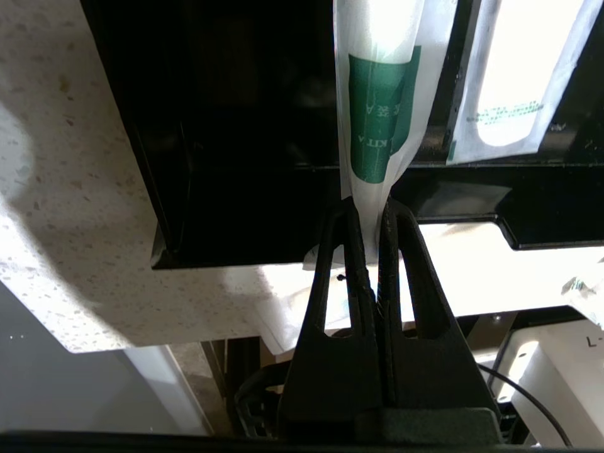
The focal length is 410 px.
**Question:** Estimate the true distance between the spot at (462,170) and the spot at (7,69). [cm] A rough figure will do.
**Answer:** I get 16 centimetres.

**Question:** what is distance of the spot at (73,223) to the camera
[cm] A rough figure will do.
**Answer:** 19 centimetres.

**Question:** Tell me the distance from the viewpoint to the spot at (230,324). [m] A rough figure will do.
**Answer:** The spot at (230,324) sits about 0.27 metres away.

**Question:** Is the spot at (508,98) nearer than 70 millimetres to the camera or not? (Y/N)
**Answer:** N

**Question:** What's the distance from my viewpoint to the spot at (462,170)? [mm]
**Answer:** About 165 millimetres from the camera.

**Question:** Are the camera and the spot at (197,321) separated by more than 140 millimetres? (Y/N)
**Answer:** Y

